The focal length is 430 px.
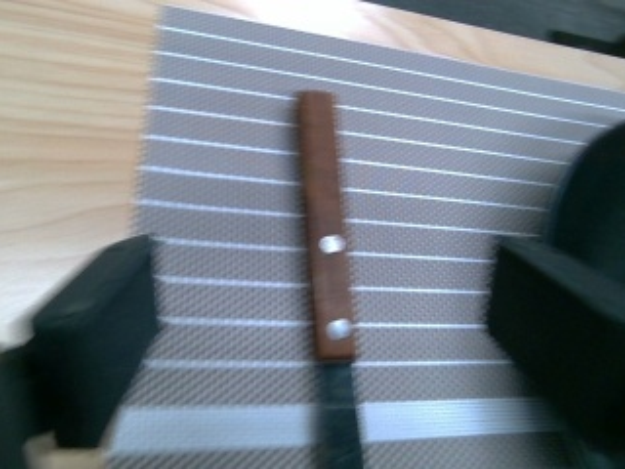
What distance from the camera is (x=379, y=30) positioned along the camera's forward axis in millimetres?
201

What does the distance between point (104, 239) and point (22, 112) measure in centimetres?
5.4

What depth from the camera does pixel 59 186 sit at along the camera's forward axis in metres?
0.131

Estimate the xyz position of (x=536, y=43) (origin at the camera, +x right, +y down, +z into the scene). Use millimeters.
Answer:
(119, -102, 234)

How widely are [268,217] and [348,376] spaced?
0.059 meters

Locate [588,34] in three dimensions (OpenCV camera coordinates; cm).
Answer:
(93.0, -67.7, 148.6)

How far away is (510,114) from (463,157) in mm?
41

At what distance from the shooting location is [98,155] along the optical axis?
0.138 m

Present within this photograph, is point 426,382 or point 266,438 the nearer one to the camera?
point 266,438

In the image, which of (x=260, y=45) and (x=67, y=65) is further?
(x=260, y=45)

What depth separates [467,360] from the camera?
15.3 cm

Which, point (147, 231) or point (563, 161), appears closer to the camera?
point (147, 231)

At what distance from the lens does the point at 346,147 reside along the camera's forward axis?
17.0cm

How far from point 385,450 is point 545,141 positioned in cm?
15.9

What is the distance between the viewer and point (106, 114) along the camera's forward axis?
14.5 centimetres

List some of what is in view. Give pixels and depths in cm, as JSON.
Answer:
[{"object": "grey striped mat", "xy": [459, 196], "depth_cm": 17.8}, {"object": "brown riveted wooden handle", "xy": [321, 165], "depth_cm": 15.1}]

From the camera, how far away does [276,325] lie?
13.6 cm

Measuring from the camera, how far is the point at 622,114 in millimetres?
232
